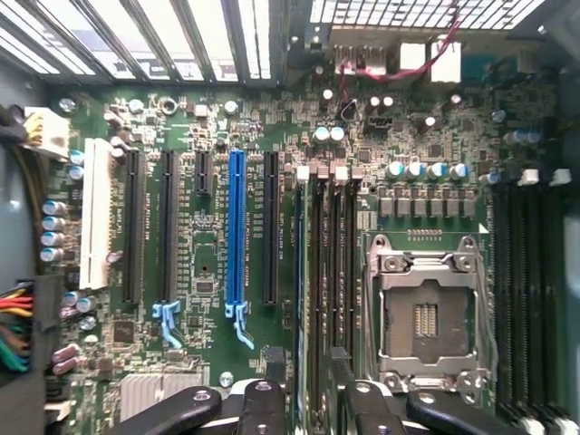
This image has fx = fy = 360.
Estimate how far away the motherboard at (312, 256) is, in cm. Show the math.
Real span ≈ 32.2 cm
Opposite edges: (44, 263), (560, 250)
Apparent span = √((560 - 44)² + (263 - 250)²) = 516 px
Depth = focal length × real span / apparent span = 360 × 32.2 / 516 = 22.5 cm
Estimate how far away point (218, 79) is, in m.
0.22
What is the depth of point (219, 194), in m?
0.22
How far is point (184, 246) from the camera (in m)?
0.22
